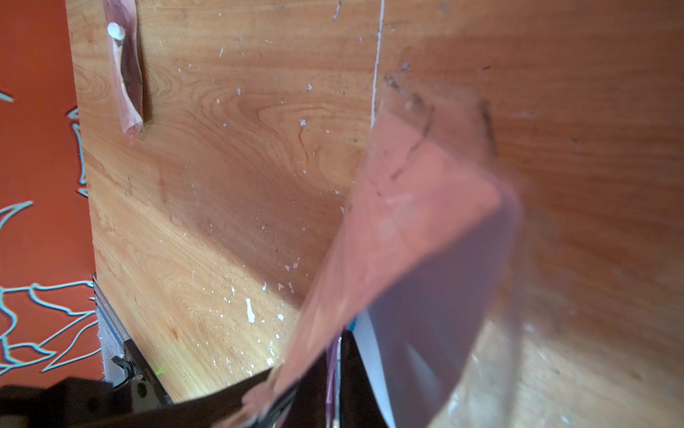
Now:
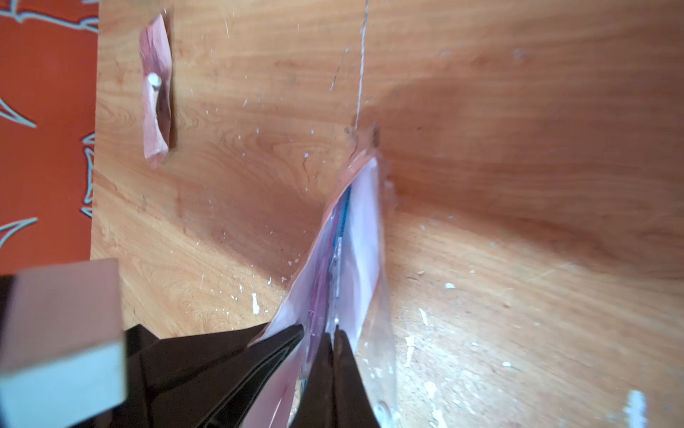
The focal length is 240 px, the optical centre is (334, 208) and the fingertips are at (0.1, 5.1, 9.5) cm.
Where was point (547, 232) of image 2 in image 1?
out of view
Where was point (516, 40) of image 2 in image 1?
out of view
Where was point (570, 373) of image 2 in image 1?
out of view
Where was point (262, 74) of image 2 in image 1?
[239, 7]
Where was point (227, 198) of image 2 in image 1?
[210, 182]
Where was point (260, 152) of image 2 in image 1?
[244, 121]
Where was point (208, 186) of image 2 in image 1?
[190, 166]
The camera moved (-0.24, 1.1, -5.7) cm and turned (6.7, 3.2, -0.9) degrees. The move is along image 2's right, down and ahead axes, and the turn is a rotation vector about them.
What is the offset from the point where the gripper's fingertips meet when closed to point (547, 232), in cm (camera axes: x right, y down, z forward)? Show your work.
Match in image 1: out of view, so can't triangulate
Depth by eye ≈ 12.5 cm
Right of the camera = (x - centre x) × depth / focal length = (547 - 334) × 12.5 / 240 = 11.1 cm
Down from the camera = (y - centre y) × depth / focal length = (232 - 208) × 12.5 / 240 = 1.2 cm
Offset = (right, down, depth) - fingertips = (11.1, 1.2, 12.5) - (0.1, 5.1, 9.5) = (11.0, -3.9, 3.0) cm
Is that point where the fingertips would close? no
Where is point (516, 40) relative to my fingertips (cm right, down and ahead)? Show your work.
Match in image 1: out of view, so can't triangulate
Depth by eye ≈ 12.9 cm
Right of the camera ≈ 9.8 cm
Down from the camera ≈ -8.4 cm
Offset = (right, down, depth) - fingertips = (9.8, -8.4, 12.9) - (0.1, 5.1, 9.5) = (9.7, -13.5, 3.4) cm
Is that point where the fingertips would close? no
